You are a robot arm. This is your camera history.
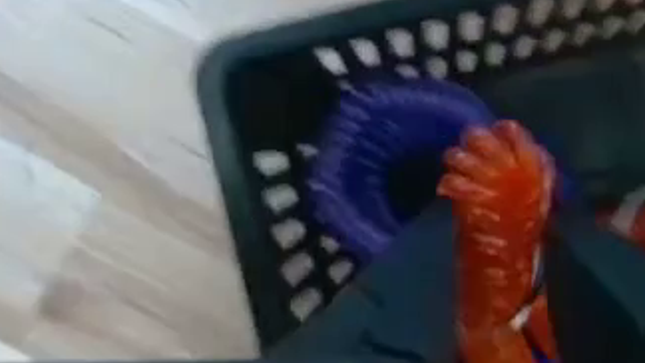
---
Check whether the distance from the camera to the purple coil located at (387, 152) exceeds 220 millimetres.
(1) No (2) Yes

(1)

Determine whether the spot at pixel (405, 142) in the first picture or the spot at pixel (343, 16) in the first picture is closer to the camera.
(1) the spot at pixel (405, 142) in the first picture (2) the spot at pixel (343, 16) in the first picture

(2)

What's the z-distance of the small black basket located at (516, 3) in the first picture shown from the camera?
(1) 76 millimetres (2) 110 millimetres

(2)

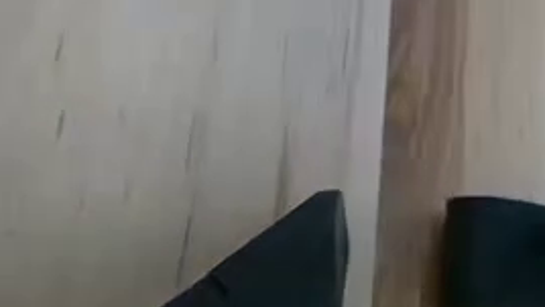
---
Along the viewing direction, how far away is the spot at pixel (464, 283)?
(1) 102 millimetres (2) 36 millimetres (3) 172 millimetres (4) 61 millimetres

(1)

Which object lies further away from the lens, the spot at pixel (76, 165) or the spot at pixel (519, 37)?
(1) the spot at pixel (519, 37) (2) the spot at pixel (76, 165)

(1)

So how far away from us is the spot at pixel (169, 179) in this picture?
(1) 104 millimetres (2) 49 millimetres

(1)

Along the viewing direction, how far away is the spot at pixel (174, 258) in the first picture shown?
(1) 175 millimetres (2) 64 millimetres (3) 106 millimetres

(1)

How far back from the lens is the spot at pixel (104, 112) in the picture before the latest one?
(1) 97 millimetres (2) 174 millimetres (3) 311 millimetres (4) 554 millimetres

(2)

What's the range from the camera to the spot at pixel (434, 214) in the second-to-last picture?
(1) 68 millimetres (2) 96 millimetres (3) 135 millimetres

(2)

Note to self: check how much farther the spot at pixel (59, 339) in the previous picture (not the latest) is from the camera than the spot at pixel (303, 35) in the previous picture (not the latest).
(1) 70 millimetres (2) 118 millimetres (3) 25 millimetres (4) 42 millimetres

(1)

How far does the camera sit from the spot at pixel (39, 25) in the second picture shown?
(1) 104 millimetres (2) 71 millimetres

(1)

